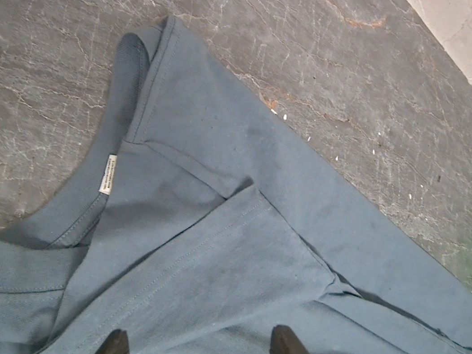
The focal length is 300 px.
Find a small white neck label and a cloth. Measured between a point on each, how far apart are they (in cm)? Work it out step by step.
Small white neck label: at (112, 158), depth: about 22.0 cm
Cloth: at (232, 240), depth: about 25.1 cm
Offset across the image: about 11.0 cm
Depth offset = 25.1 - 22.0 = 3.1 cm
Distance = sqrt(offset across the image^2 + depth offset^2) = sqrt(11.0^2 + 3.1^2) = 11.4 cm
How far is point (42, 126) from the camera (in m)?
0.206
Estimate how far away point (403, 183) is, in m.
0.351
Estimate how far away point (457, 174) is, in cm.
39.9
